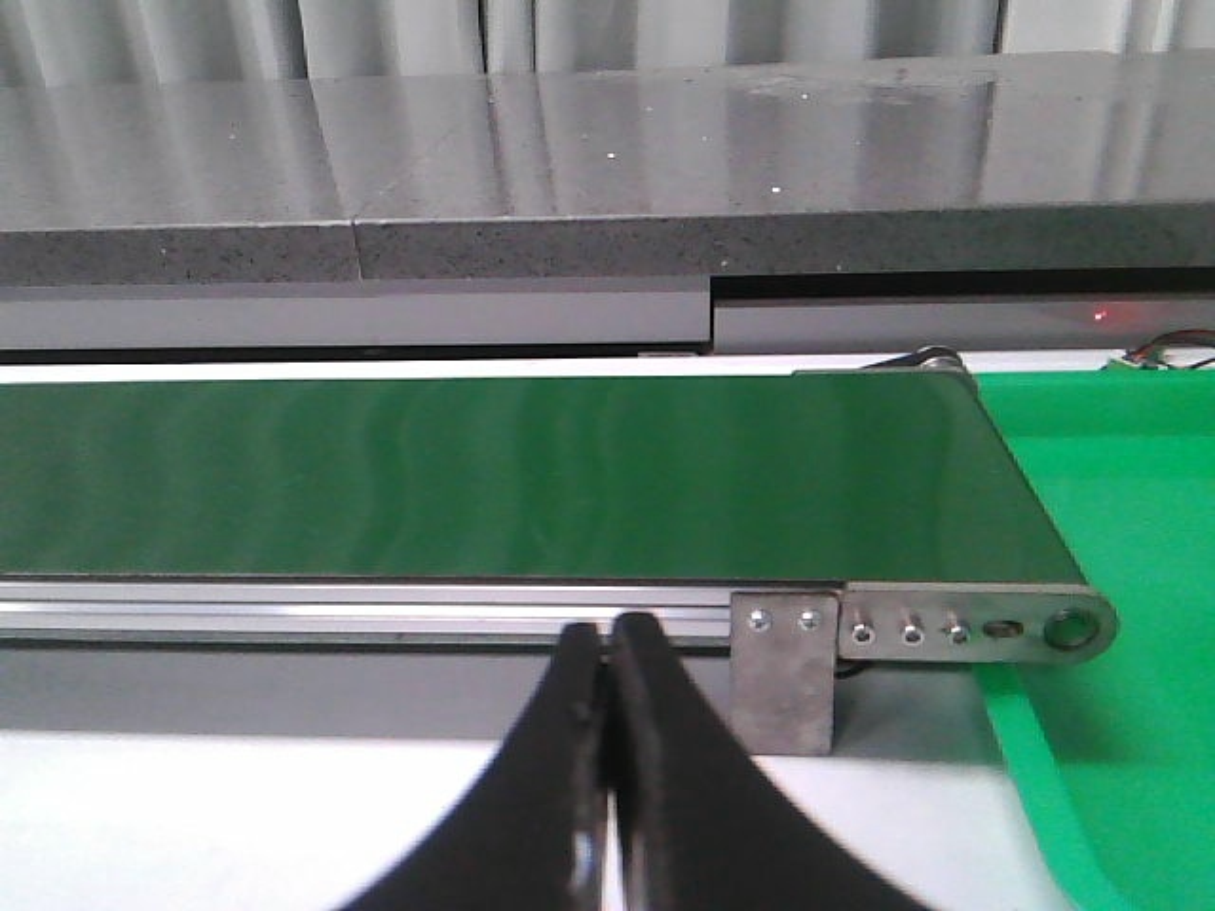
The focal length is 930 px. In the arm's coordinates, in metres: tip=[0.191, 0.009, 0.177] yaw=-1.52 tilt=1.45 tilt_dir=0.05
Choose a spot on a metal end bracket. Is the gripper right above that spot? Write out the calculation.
Metal end bracket: at (912, 636)
Going straight down, the gripper lands: below the image
Gap right in the image ≈ 0.088 m
Gap up in the image ≈ 0.138 m
Image right, in the arm's axes = (cos(yaw), sin(yaw)) = (cos(-1.52), sin(-1.52)) = (0.051, -0.999)
Image up, in the arm's axes = (-sin(yaw), cos(yaw)) = (0.999, 0.051)
Move = gap right × image right + gap up × image up = 0.088 × (0.051, -0.999) + 0.138 × (0.999, 0.051) = (0.142, -0.081) m
Target = tip + move = (0.191, 0.009) + (0.142, -0.081) = (0.333, -0.072) m
Length of the move = √(0.142² + (-0.081)²) = 0.163 m
Lined up (within 0.02 m)? 0.163 ≥ 0.02, so no
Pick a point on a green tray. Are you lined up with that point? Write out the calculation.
Green tray: at (1121, 551)
Going straight down, the gripper lands: below the image
Gap right in the image ≈ 0.214 m
Gap up in the image ≈ 0.248 m
Image right, in the arm's axes = (cos(yaw), sin(yaw)) = (cos(-1.52), sin(-1.52)) = (0.051, -0.999)
Image up, in the arm's axes = (-sin(yaw), cos(yaw)) = (0.999, 0.051)
Move = gap right × image right + gap up × image up = 0.214 × (0.051, -0.999) + 0.248 × (0.999, 0.051) = (0.259, -0.201) m
Target = tip + move = (0.191, 0.009) + (0.259, -0.201) = (0.450, -0.192) m
Length of the move = √(0.259² + (-0.201)²) = 0.328 m
Lined up (within 0.02 m)? 0.328 ≥ 0.02, so no
